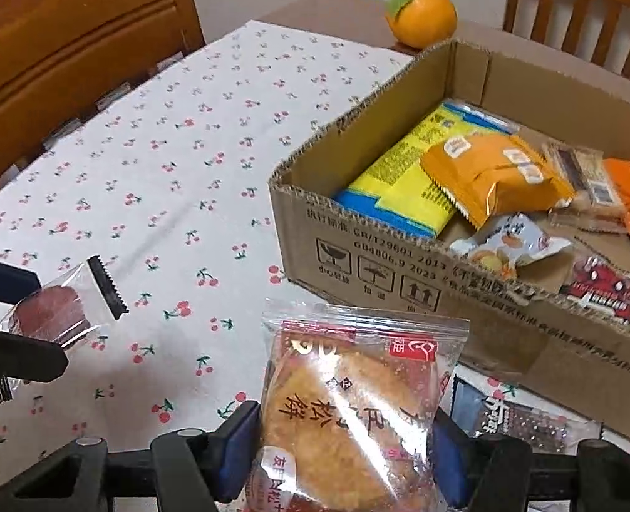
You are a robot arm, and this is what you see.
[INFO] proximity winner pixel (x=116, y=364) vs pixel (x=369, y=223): Pixel (x=369, y=223).
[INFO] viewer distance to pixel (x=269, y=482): 114 mm.
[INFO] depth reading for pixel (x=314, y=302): 278 mm.
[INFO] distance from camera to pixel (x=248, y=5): 1571 mm.
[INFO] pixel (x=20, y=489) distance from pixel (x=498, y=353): 210 mm.
